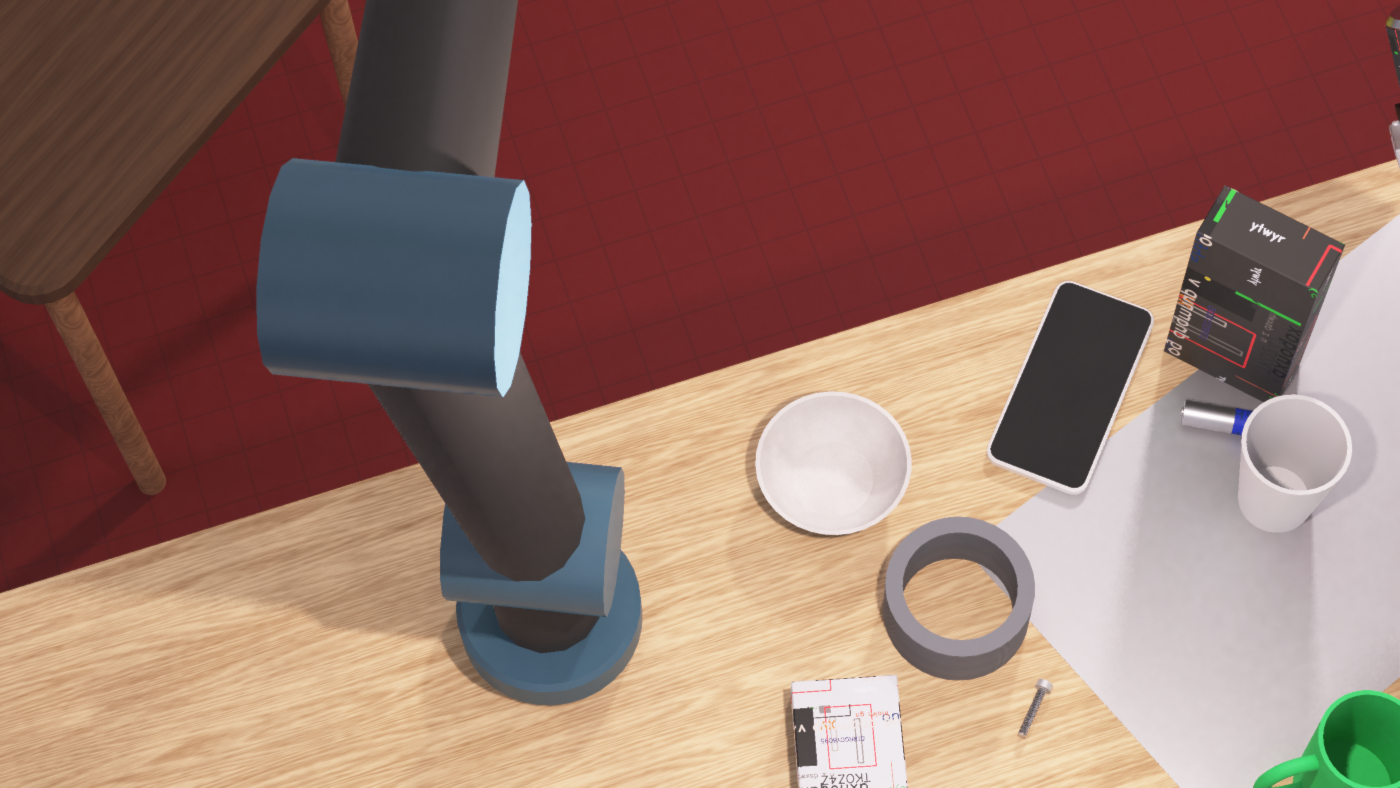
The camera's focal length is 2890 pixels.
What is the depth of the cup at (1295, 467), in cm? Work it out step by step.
True size ~ 9.4 cm
Edge pixels: (1291, 529), (1300, 395)
Apparent size = sqrt((1300 - 1291)**2 + (529 - 395)**2) = 134 px
Depth = focal length * true size / apparent size = 2890 * 9.4 / 134 = 202.7 cm
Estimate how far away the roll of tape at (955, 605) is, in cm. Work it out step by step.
True size ~ 10.8 cm
Edge pixels: (940, 677), (975, 519)
Apparent size = sqrt((975 - 940)**2 + (677 - 519)**2) = 162 px
Depth = focal length * true size / apparent size = 2890 * 10.8 / 162 = 192.7 cm
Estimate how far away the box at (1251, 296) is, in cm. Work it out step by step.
True size ~ 9.2 cm
Edge pixels: (1187, 265), (1313, 327)
Apparent size = sqrt((1313 - 1187)**2 + (327 - 265)**2) = 140 px
Depth = focal length * true size / apparent size = 2890 * 9.2 / 140 = 189.9 cm
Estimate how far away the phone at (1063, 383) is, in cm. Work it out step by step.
True size ~ 7.3 cm
Edge pixels: (1022, 367), (1119, 407)
Apparent size = sqrt((1119 - 1022)**2 + (407 - 367)**2) = 105 px
Depth = focal length * true size / apparent size = 2890 * 7.3 / 105 = 200.9 cm
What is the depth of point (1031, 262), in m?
2.970
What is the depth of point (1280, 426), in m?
1.943
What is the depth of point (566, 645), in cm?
190.7
